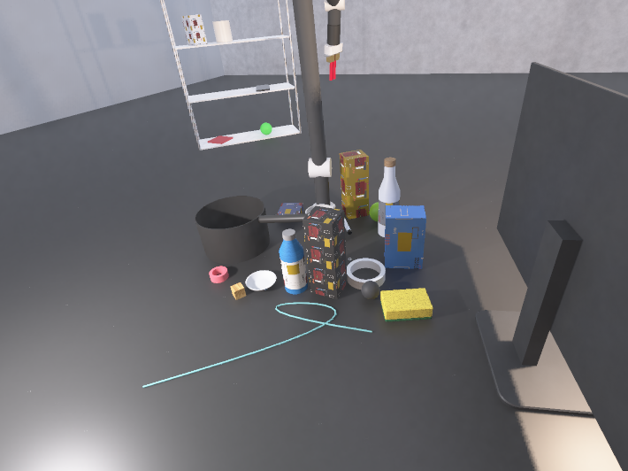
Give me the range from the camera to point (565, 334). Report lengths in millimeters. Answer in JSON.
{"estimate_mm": 540}

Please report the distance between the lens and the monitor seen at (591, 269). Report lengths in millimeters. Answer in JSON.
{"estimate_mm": 474}

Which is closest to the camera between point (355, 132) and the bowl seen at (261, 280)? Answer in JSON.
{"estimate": "bowl seen at (261, 280)"}

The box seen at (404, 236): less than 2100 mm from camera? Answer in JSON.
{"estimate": true}

